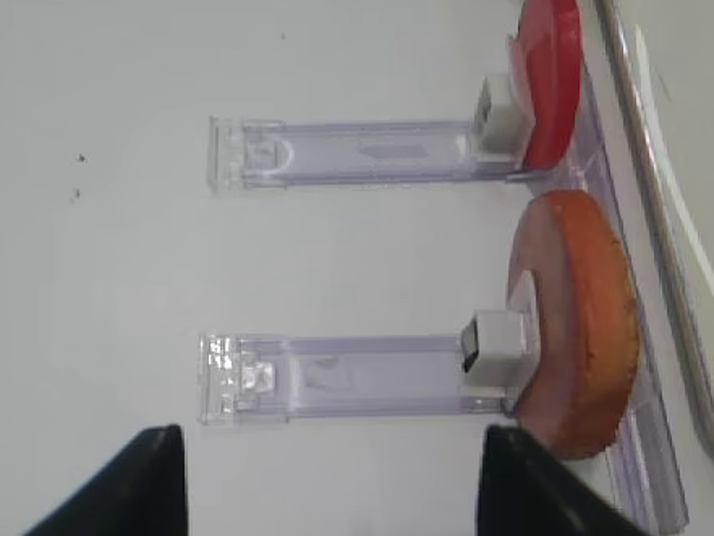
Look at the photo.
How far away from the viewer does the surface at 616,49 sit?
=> 0.412 meters.
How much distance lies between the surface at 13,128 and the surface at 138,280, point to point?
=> Around 0.109 meters.
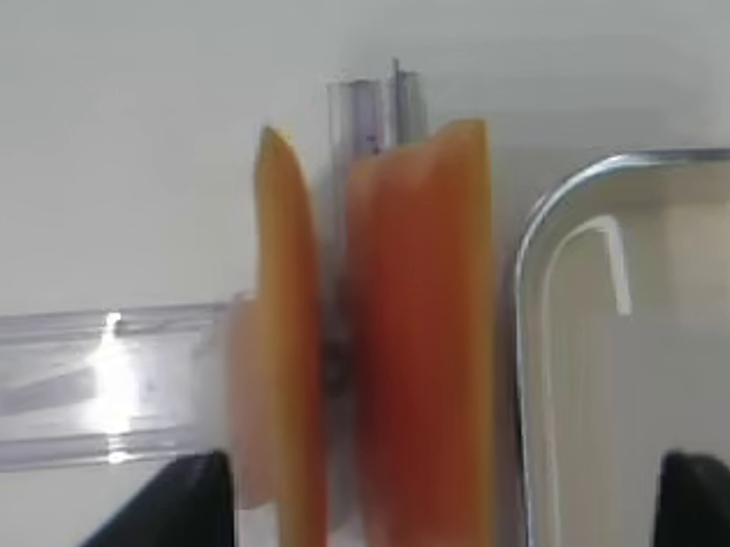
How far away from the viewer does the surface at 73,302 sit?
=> 0.264 meters.
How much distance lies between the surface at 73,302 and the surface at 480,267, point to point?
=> Around 0.121 meters.
